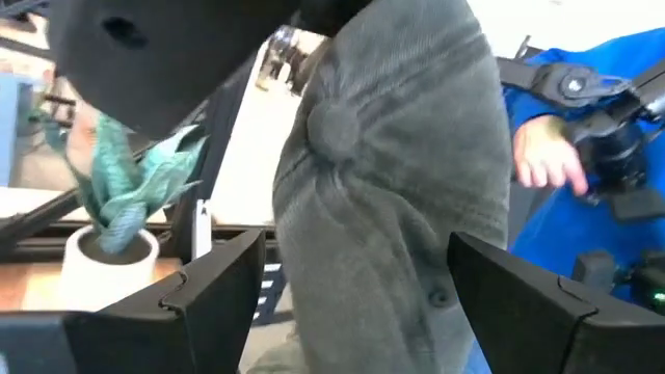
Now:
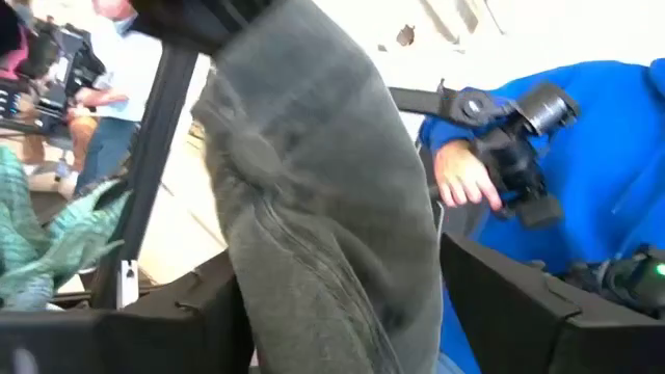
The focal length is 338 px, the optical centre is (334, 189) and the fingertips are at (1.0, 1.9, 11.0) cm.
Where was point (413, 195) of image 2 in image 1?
[495, 179]
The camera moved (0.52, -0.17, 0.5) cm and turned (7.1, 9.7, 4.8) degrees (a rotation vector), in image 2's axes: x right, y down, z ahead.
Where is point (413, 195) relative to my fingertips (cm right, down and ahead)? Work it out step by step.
In image 1: (495, 179)
Lens distortion: too large to triangulate
Depth by eye ≈ 10.4 cm
Right of the camera = (x - centre x) × depth / focal length = (413 - 334) × 10.4 / 338 = 2.4 cm
Down from the camera = (y - centre y) × depth / focal length = (195 - 189) × 10.4 / 338 = 0.2 cm
From the fingertips = (right, down, depth) - fingertips = (2.4, 0.2, 10.4) - (1.0, 1.9, 11.0) = (1.4, -1.7, -0.6) cm
If I closed now, would that point be between the fingertips? maybe
